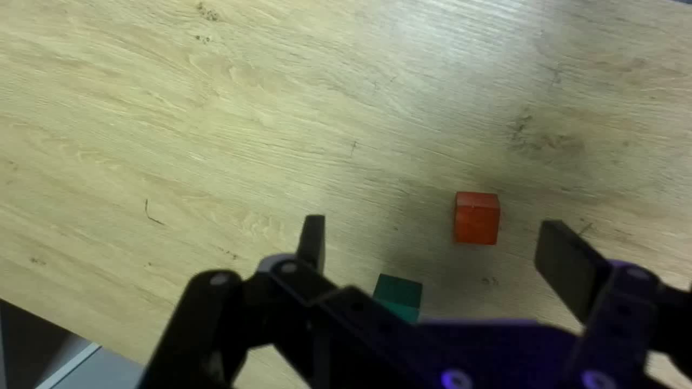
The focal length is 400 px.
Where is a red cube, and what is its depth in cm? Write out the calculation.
Position in the image: (477, 212)
Edge pixels: (475, 244), (478, 193)
Size in pixels = √((478 − 475)² + (244 − 193)²) = 51 px
Real size ≈ 5.0 cm
Depth = focal length × real size ÷ size in pixels = 400 × 5.0 ÷ 51 = 39.2 cm
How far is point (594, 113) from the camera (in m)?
0.35
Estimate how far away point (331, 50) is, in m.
0.39
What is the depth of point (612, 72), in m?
0.34
